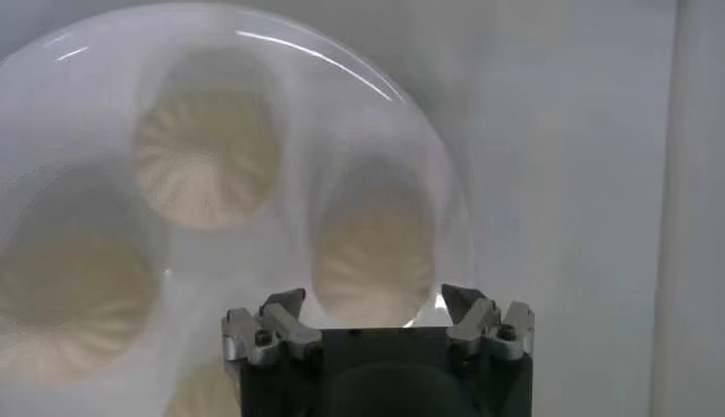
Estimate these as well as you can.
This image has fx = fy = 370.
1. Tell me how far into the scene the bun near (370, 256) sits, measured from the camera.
Approximately 252mm.
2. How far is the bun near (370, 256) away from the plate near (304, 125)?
Approximately 97mm.
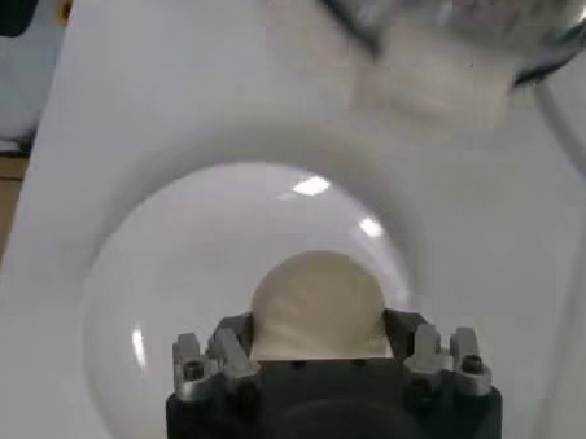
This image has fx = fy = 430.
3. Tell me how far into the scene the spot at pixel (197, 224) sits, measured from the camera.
Approximately 406mm.
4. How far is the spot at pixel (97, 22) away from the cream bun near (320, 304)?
Approximately 343mm.
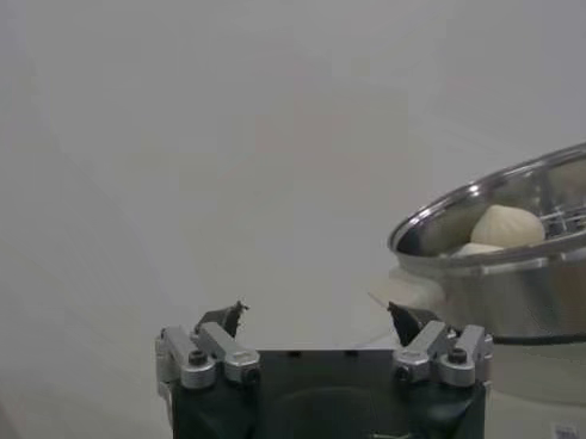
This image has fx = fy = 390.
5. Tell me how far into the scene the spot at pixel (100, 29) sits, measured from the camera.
Approximately 563mm.
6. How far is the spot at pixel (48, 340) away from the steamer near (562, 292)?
Approximately 687mm.
